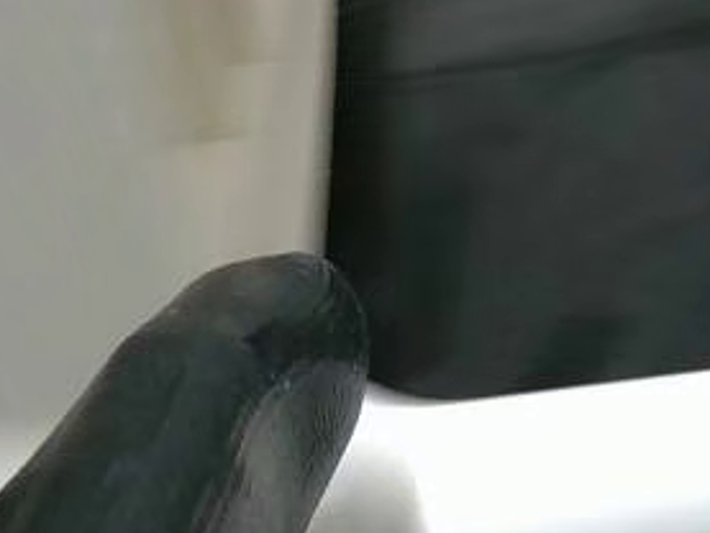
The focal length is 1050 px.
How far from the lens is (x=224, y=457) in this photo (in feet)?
0.227

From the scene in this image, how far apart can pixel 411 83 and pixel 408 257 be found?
0.151m

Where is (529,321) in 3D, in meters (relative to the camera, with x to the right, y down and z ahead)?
(0.040, 0.012, 0.234)

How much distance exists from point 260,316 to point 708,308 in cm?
17.0

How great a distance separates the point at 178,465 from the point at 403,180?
0.258 metres

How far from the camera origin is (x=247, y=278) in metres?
0.089

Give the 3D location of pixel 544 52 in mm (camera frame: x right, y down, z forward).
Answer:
(78, -88, 415)

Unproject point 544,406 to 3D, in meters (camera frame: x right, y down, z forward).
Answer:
(0.030, 0.022, 0.160)

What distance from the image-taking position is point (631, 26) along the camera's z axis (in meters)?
0.432

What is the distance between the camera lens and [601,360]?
0.216 m

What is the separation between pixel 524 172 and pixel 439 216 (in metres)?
0.035

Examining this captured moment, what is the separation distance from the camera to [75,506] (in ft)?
0.212

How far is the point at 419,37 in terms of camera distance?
45.7cm

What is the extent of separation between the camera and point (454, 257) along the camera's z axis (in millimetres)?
269

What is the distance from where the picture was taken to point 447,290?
0.834 feet

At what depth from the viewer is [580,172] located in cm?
30.4
